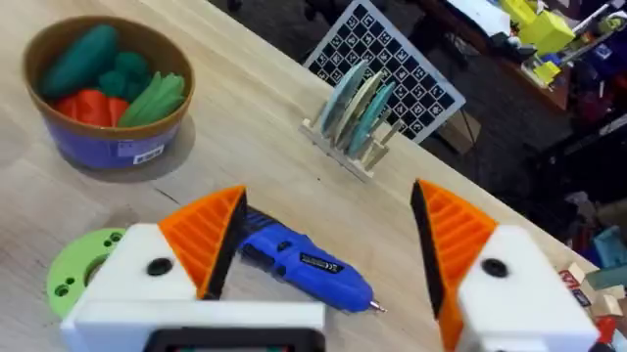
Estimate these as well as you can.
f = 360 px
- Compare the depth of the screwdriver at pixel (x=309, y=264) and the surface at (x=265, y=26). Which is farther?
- The surface at (x=265, y=26).
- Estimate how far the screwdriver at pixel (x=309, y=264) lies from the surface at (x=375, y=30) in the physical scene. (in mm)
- Approximately 1303 mm.
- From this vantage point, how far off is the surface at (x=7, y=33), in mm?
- Approximately 407 mm.
